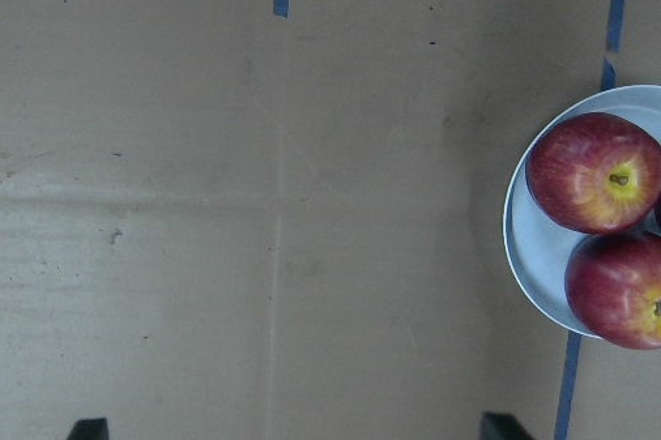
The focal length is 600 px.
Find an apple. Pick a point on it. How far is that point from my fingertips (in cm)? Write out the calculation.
Where the fingertips would meet: at (291, 434), depth ≈ 16.0 cm
Apple: at (592, 169), depth ≈ 37.3 cm
Forward = object depth − fingertip depth = 37.3 − 16.0 = 21.3 cm
Right of the fingertips ≈ 20.1 cm
Down from the fingertips ≈ -8.4 cm
Distance = √(forward² + right² + down²) = √(21.3² + 20.1² + (-8.4)²) = 30.5 cm
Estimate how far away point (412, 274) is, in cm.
45.7
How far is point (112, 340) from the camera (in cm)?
46.6
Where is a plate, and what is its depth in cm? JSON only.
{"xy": [540, 244], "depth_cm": 44.8}
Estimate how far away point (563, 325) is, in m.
0.44
